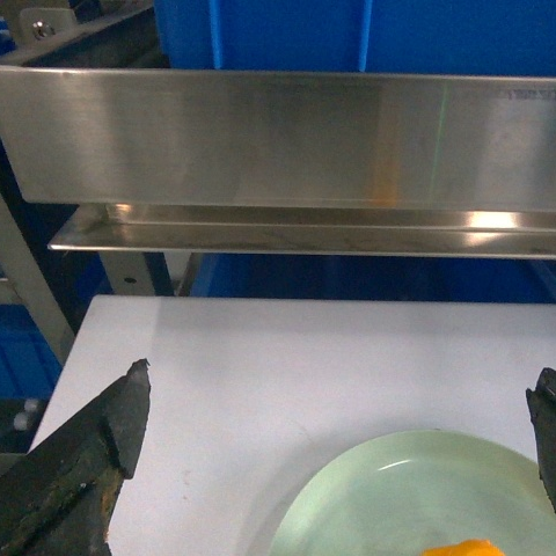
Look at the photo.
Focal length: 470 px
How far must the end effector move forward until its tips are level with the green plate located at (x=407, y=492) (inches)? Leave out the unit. 3.4
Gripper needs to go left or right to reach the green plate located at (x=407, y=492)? right
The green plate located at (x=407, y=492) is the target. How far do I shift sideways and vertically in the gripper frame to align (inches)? 2.1 to the right and 6.1 down
